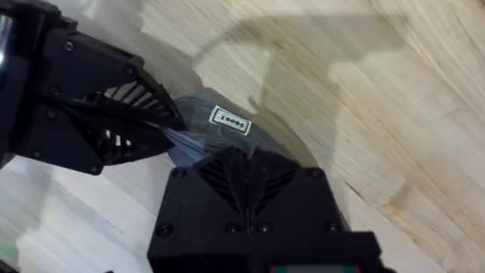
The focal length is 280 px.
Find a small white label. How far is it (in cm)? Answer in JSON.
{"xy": [229, 120], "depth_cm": 24.8}
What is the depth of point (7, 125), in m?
0.16
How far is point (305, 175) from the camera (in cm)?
16.3
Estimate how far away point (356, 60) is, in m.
0.27
